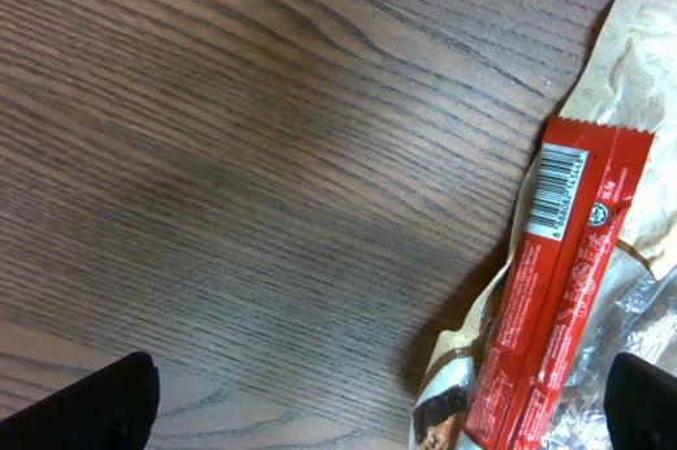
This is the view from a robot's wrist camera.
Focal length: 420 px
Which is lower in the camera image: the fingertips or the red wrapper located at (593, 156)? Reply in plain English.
The fingertips are lower in the camera image.

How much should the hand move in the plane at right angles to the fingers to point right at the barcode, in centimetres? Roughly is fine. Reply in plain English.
Go 7 centimetres to the right and 3 centimetres up.

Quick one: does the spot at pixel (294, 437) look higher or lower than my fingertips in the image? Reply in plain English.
In the image, the spot at pixel (294, 437) appears lower than the fingertips.

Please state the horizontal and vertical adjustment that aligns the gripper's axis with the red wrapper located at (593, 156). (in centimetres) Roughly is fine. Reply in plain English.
Roughly 7 centimetres to the right and 3 centimetres up.

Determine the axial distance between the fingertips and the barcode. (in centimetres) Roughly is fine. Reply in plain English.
Still 7 centimetres.

